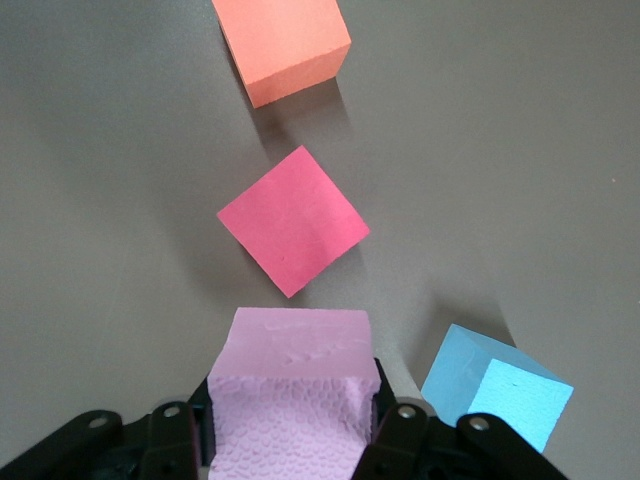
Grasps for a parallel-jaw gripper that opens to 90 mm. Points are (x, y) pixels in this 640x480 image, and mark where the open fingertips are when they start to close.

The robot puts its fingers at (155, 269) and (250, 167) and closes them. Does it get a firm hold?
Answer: No

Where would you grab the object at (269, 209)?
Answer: [[242, 261], [346, 177]]

